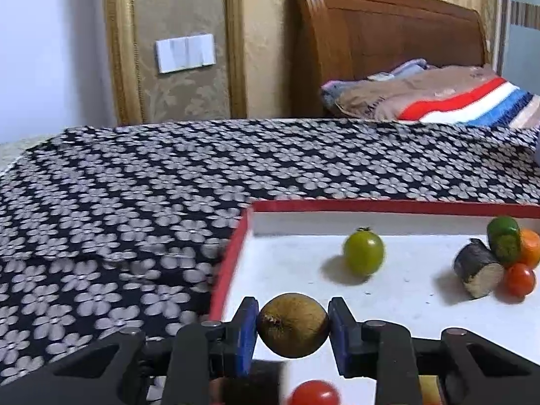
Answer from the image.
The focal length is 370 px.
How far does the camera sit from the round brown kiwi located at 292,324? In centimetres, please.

About 13.7 cm

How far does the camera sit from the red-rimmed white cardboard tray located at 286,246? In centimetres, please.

About 32.1 cm

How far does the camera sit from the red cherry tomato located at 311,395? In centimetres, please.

About 18.0 cm

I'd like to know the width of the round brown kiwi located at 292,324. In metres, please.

About 0.027 m

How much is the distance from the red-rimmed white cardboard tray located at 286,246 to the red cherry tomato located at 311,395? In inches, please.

About 6.2 in

